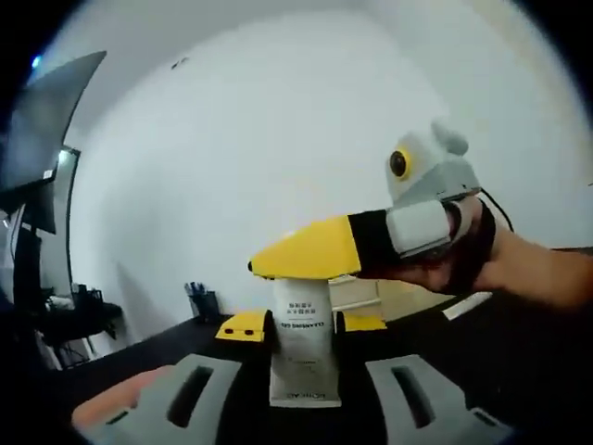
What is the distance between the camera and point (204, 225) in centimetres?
64.8

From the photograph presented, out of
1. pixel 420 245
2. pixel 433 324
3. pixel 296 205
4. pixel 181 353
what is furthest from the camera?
pixel 296 205

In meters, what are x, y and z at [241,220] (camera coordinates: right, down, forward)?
(-0.196, -0.009, 0.630)

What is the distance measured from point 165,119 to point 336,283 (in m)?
1.12

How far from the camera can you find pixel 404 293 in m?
0.35

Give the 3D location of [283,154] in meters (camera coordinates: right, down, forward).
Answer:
(-0.059, -0.230, 0.630)

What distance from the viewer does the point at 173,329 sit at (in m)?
0.44

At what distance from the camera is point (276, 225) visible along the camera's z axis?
2.007ft

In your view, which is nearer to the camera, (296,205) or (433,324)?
(433,324)

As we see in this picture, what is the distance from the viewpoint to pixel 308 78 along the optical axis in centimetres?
65.4

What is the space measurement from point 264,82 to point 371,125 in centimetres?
49.1

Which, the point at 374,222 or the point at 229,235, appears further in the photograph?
the point at 229,235

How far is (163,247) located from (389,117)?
1027mm

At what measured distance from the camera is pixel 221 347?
0.07 metres

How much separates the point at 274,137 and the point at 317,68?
404mm

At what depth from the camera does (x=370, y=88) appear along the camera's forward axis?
610 mm

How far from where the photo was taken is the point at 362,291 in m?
0.36
